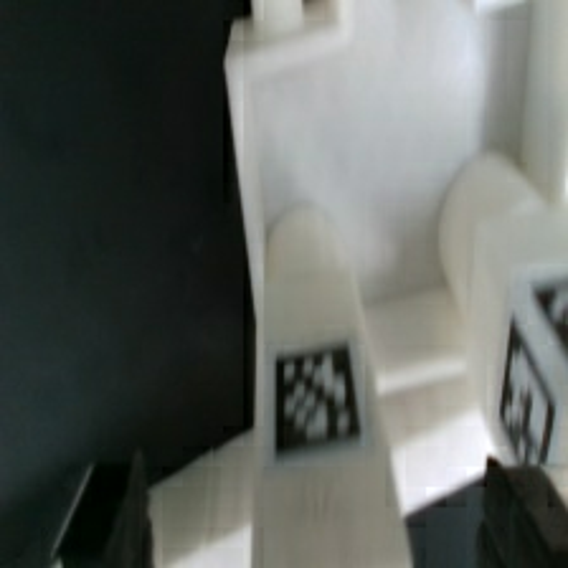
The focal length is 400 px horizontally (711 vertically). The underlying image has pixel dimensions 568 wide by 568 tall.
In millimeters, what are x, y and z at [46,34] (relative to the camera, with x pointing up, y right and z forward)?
(45, -79, 132)

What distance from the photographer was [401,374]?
0.137 metres

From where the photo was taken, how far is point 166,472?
188 millimetres

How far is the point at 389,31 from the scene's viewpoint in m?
0.134

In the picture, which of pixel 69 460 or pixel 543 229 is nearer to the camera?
pixel 543 229

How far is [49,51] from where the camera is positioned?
0.133 meters

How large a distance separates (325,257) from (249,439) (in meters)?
0.073

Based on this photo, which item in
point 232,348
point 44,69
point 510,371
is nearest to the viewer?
point 510,371

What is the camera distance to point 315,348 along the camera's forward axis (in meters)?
0.107

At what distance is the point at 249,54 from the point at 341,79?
0.042 m

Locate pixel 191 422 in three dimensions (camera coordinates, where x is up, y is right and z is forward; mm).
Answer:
(-36, -43, 180)

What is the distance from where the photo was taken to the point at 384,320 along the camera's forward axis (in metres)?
0.153

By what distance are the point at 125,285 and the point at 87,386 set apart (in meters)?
0.035

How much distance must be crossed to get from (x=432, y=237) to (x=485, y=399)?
0.042 meters

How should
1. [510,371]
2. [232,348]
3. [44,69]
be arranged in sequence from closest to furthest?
[510,371] < [44,69] < [232,348]

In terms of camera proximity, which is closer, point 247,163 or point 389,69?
point 247,163

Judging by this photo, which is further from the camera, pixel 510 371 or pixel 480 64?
pixel 480 64

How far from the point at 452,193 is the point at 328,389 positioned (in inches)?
2.91

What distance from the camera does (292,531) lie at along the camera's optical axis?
0.079 m

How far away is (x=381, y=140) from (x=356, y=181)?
12mm

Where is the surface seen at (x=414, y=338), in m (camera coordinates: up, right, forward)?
(-0.012, 0.046, 0.145)

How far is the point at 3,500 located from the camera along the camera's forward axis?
189 millimetres

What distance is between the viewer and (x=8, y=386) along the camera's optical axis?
0.560ft
